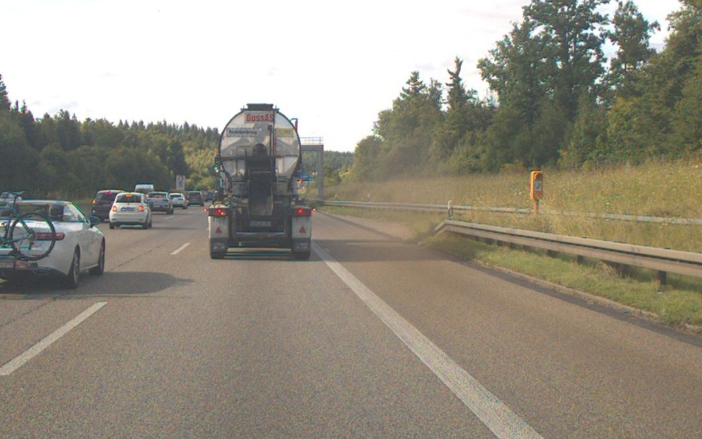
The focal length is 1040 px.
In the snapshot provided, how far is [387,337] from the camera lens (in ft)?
37.3

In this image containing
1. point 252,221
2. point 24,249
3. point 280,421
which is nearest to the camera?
point 280,421

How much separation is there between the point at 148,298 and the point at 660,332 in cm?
718

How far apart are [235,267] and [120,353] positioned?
1188 cm

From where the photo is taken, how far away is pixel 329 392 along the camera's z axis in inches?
324

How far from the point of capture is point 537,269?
19878mm

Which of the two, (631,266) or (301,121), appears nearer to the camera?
(631,266)

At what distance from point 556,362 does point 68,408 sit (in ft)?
15.1

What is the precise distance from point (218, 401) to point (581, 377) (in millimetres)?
3082

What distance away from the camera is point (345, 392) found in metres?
8.24

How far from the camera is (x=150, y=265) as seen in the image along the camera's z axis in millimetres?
22349

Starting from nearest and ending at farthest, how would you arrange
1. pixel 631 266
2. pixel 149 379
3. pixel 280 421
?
pixel 280 421, pixel 149 379, pixel 631 266

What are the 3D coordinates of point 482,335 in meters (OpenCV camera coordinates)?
(1.44, 1.21, 11.62)

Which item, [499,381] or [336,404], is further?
[499,381]

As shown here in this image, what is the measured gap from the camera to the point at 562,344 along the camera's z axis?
10978 millimetres

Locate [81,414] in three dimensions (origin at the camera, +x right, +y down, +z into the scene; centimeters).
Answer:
(-188, 130, 723)

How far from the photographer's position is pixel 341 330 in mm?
11971

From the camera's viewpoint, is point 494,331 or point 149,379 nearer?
point 149,379

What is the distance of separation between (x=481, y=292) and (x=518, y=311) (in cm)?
247

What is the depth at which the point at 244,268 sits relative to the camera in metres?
21.4

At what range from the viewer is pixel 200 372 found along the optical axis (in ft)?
29.5

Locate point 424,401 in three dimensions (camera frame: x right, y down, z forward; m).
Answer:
(0.55, 1.31, 7.99)

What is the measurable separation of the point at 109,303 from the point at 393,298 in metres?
4.14
